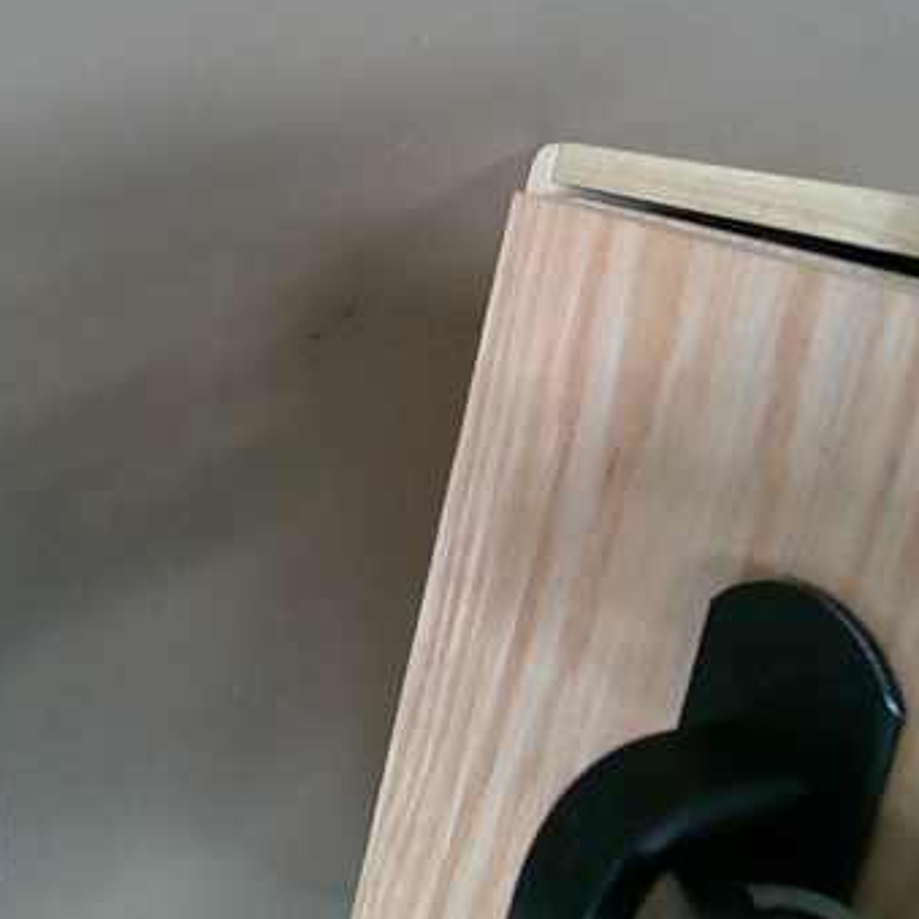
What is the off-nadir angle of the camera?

40 deg

